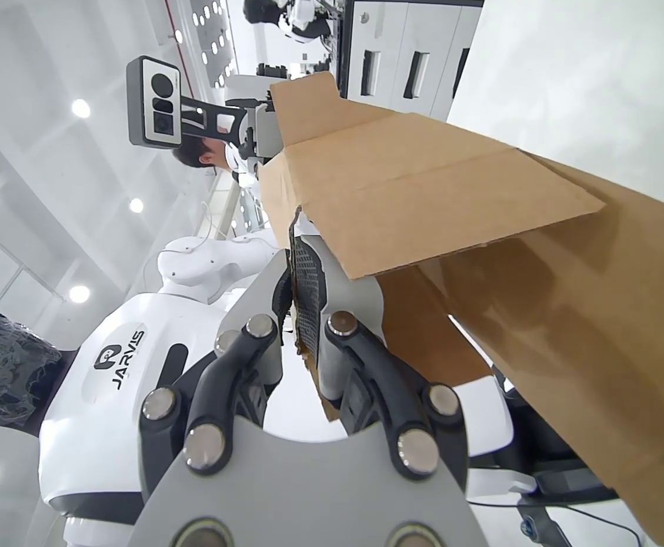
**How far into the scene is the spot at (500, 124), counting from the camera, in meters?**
about 0.43 m

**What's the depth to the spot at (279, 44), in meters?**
about 5.66 m

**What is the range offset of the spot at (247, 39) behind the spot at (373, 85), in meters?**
about 4.67 m

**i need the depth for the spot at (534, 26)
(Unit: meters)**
about 0.34 m

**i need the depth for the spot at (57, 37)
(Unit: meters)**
about 2.77 m

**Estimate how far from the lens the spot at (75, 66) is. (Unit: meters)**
about 3.09 m

